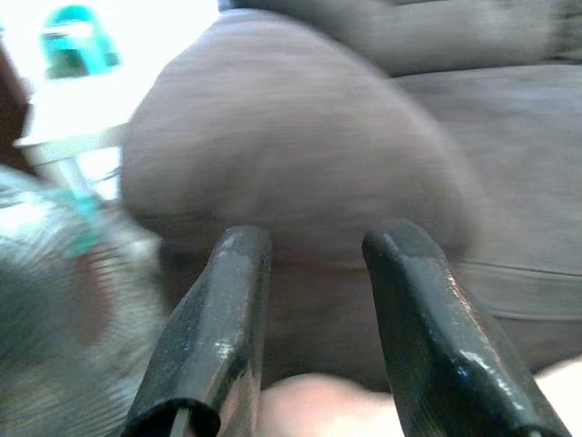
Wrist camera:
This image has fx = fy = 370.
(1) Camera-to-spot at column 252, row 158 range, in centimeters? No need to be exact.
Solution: The depth is 20 centimetres.
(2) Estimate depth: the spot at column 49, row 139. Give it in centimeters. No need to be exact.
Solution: That's 78 centimetres.
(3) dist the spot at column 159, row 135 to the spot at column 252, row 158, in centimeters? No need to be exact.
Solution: Estimated: 5 centimetres.
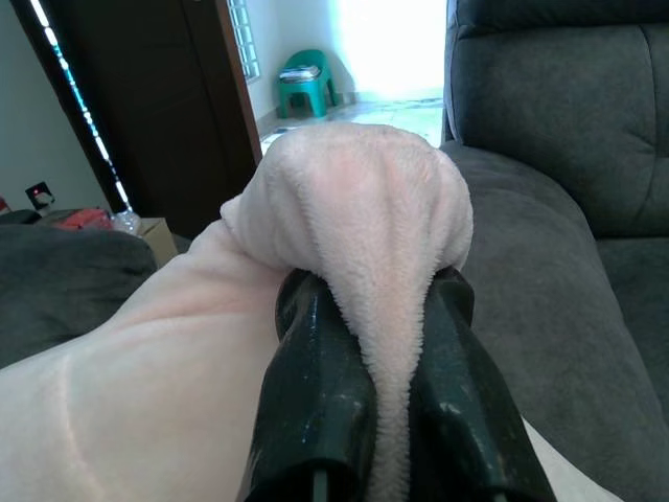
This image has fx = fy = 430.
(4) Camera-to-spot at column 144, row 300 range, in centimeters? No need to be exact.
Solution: The depth is 13 centimetres.
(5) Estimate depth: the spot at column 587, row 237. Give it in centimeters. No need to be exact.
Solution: That's 61 centimetres.
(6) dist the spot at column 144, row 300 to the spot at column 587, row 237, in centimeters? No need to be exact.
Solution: Estimated: 63 centimetres.
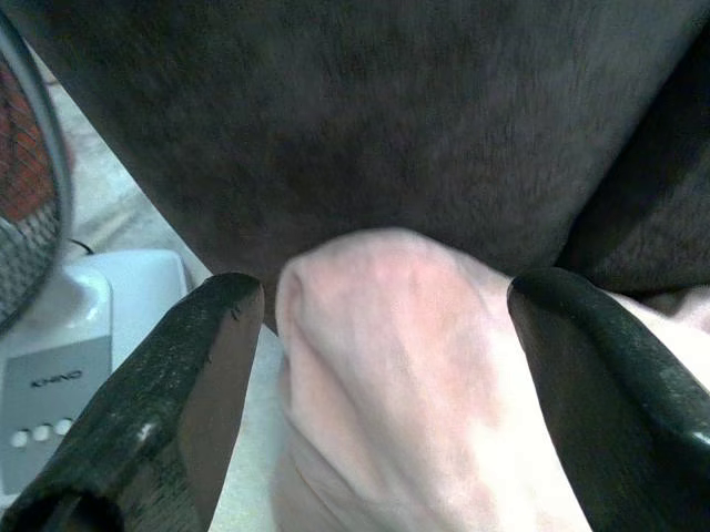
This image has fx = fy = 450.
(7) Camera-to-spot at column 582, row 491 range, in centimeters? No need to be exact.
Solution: The depth is 7 centimetres.
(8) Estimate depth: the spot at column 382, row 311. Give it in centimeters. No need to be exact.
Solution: That's 18 centimetres.
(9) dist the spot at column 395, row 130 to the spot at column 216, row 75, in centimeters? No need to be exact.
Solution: Estimated: 6 centimetres.
